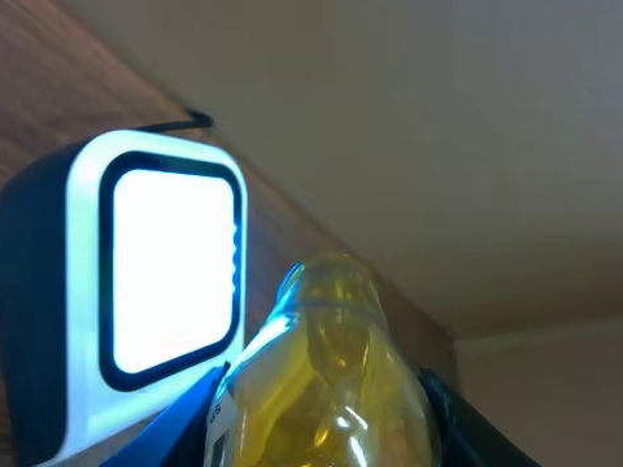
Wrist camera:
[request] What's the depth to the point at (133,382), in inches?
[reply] It's about 6.0 inches away.
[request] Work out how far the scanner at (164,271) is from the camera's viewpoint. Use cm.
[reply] It's about 16.6 centimeters away.
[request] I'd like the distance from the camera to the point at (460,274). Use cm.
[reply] Approximately 53.4 centimeters.
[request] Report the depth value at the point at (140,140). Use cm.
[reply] 15.4 centimeters, roughly.
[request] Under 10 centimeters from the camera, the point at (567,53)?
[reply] no
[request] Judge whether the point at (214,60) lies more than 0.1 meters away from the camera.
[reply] yes
